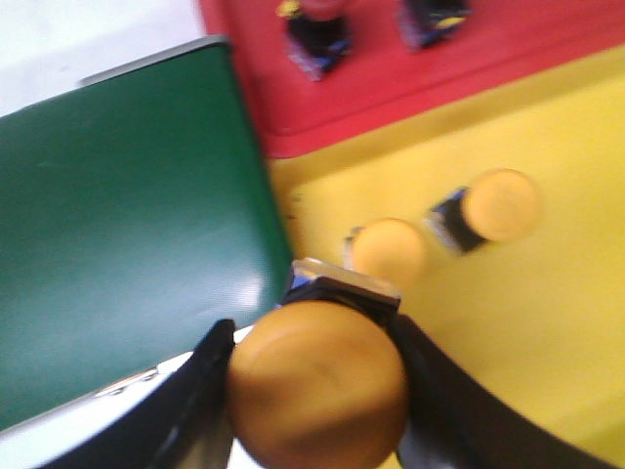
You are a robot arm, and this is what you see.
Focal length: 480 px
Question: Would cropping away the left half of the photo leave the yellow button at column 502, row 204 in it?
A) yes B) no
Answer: A

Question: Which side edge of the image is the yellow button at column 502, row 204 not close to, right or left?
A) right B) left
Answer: B

